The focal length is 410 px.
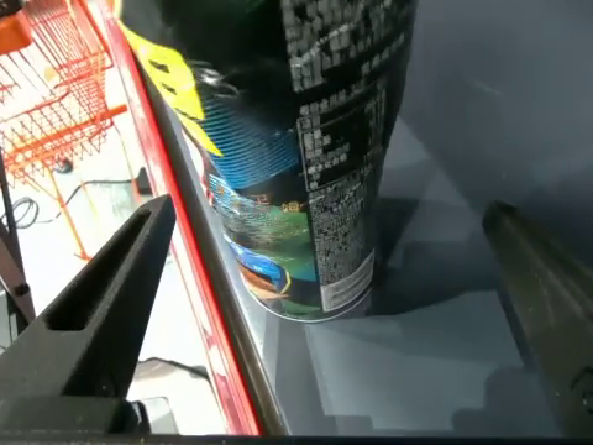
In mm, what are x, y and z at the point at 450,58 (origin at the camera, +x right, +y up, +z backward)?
(97, 104, -255)

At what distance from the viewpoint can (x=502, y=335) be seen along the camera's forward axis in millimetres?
169

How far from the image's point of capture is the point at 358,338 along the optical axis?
17.3 cm

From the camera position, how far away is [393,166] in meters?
0.22

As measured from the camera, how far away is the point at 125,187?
138.5 cm

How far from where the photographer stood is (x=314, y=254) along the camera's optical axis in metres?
0.12

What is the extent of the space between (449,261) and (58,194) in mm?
1506

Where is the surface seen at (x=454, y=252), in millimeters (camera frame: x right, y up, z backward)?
(74, -14, -190)

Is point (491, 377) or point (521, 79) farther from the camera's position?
point (521, 79)

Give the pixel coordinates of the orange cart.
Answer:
(33, 74)

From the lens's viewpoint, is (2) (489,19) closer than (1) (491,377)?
No

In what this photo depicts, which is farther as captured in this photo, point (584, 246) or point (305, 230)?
point (584, 246)

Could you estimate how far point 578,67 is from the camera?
0.789 feet

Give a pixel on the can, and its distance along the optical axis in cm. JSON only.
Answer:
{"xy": [305, 186], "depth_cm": 9.8}

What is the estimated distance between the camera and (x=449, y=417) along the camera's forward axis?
0.15 meters

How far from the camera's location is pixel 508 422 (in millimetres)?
153

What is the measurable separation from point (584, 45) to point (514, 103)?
0.231ft

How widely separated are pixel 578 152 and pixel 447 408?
0.15m

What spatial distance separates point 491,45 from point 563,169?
0.10m
